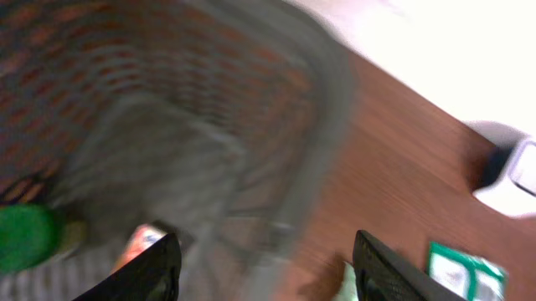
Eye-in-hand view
<question>Which is closer to the end-of-arm tool, the green cap located at x=30, y=225 or the basket located at x=176, y=99?</question>
<answer>The closer one is the green cap.</answer>
